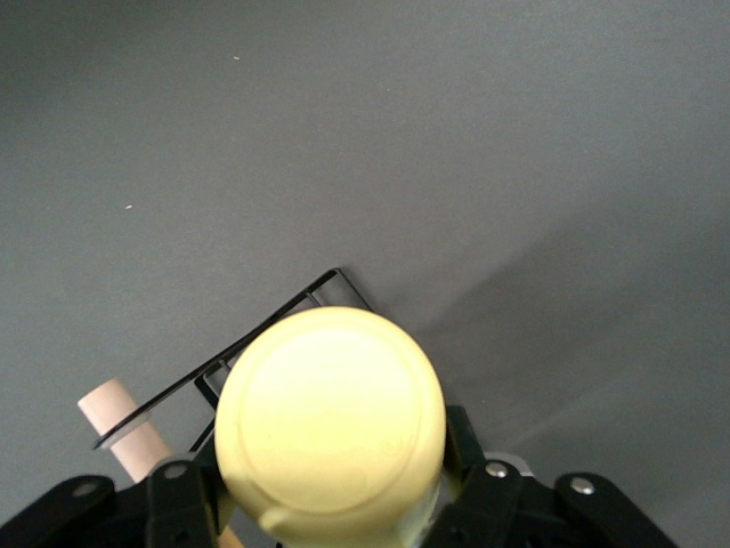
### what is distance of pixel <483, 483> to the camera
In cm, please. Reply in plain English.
Pixel <483, 483> sits 10.7cm from the camera.

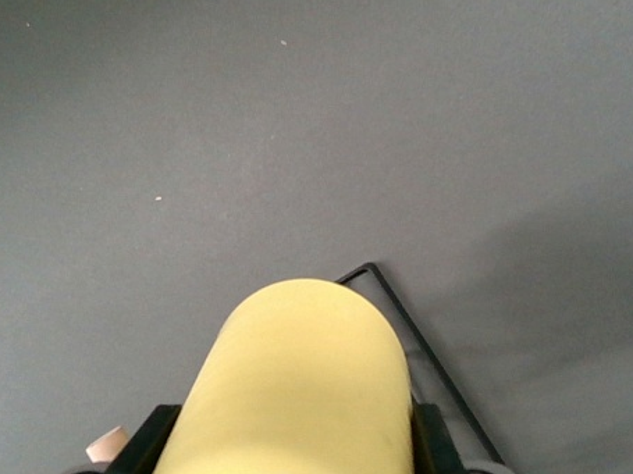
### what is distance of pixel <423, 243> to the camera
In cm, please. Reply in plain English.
Pixel <423, 243> sits 31.5cm from the camera.

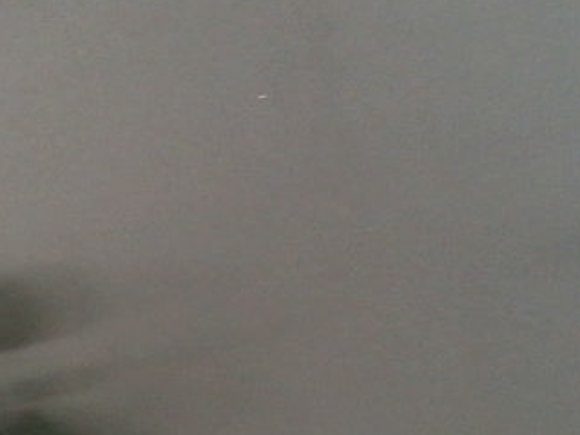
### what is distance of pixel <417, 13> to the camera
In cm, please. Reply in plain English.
Pixel <417, 13> sits 52.0cm from the camera.

